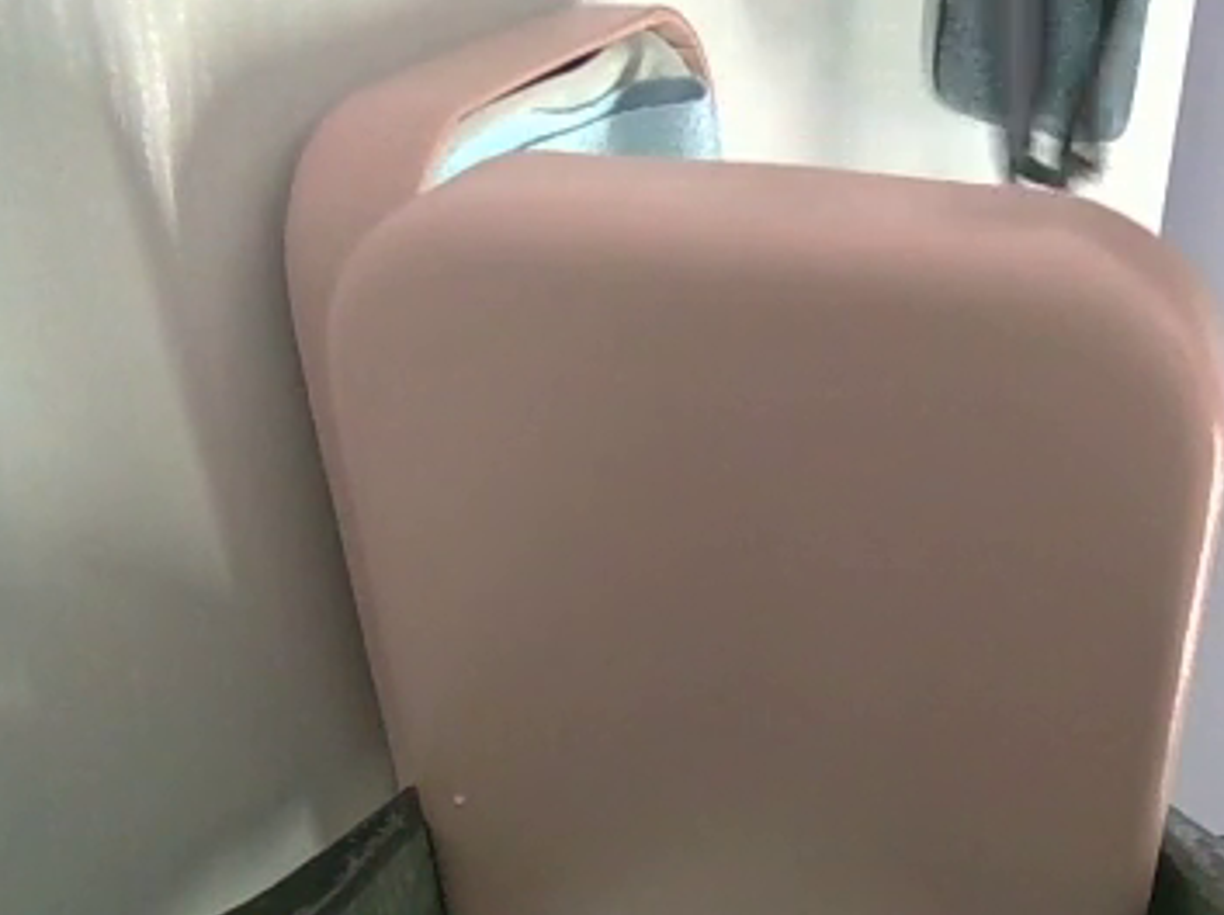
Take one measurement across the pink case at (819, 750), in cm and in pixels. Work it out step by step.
Physical span ≈ 7.4 cm
Edges: (375, 673), (1164, 811)
Span in pixels = √((1164 − 375)² + (811 − 673)²) = 801 px
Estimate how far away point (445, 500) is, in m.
0.114
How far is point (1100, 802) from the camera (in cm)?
11.0
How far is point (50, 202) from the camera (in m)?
0.100
